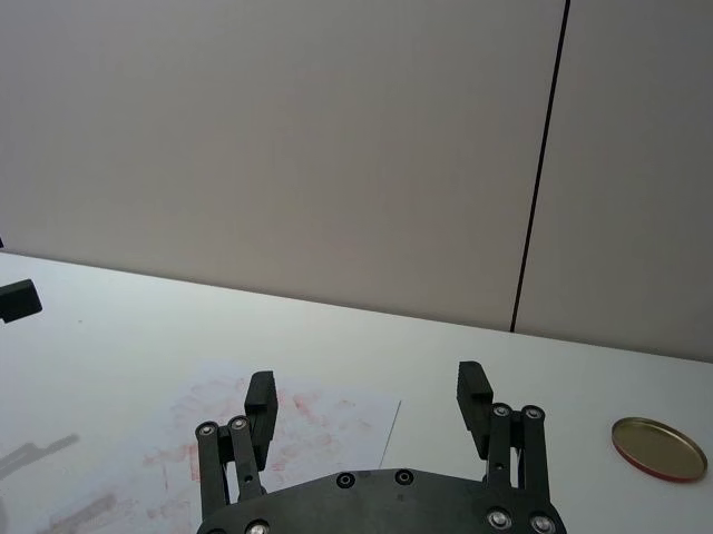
When the point at 163,503 and the point at 521,83 are compared by distance to the camera, the closer is the point at 163,503.
The camera sees the point at 626,75 at a depth of 44.6 centimeters.
The point at 306,417 sits 38.3 centimeters from the camera.
The point at 517,83 has a depth from the camera of 47.6 centimeters.
The depth of the point at 397,167 is 53.4 centimeters.
The range from the camera to the point at 55,346 is 46.5 centimeters.
The real-world distance between the point at 306,417 and the point at 163,503 is approximately 12.6 centimeters.
